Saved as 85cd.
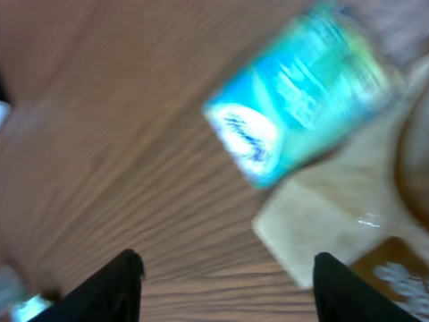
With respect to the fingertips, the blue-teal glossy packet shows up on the right side of the frame.
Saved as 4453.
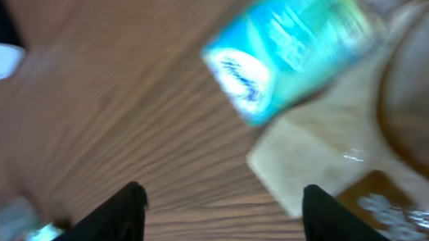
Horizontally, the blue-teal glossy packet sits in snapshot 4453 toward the right.
